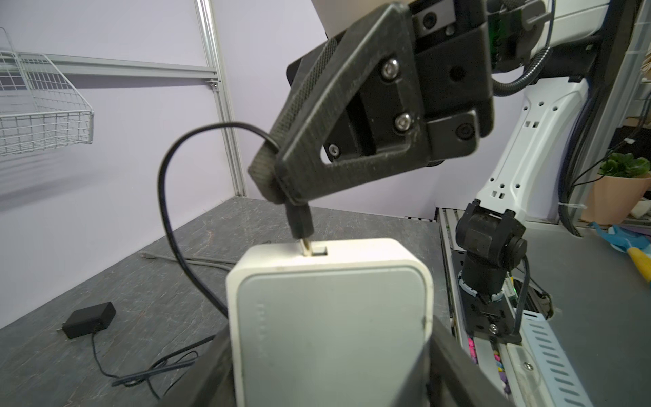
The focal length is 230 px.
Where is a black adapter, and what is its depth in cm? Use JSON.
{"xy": [89, 320], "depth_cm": 36.0}
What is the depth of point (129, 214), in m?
0.58
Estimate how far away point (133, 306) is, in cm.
41.5
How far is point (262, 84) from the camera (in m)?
0.75
